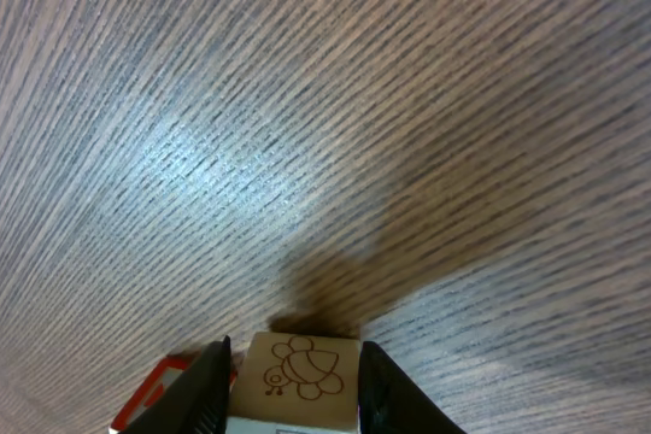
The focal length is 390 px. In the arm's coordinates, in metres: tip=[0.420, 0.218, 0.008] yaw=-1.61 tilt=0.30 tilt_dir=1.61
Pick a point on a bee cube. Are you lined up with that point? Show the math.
Bee cube: at (293, 393)
Where the gripper would land: (312, 313)
Error right in the image ≈ 0.001 m
Error up in the image ≈ -0.006 m
Image right, in the arm's axes = (cos(yaw), sin(yaw)) = (cos(-1.61), sin(-1.61)) = (-0.039, -0.999)
Image up, in the arm's axes = (-sin(yaw), cos(yaw)) = (0.999, -0.039)
Move = error right × image right + error up × image up = 0.001 × (-0.039, -0.999) + (-0.006) × (0.999, -0.039) = (-0.006, -0.001) m
New position = tip + move = (0.420, 0.218) + (-0.006, -0.001) = (0.414, 0.217) m
Distance to move = √((-0.006)² + (-0.001)²) = 0.006 m
Lined up (within 0.02 m)? 0.006 < 0.02, so yes
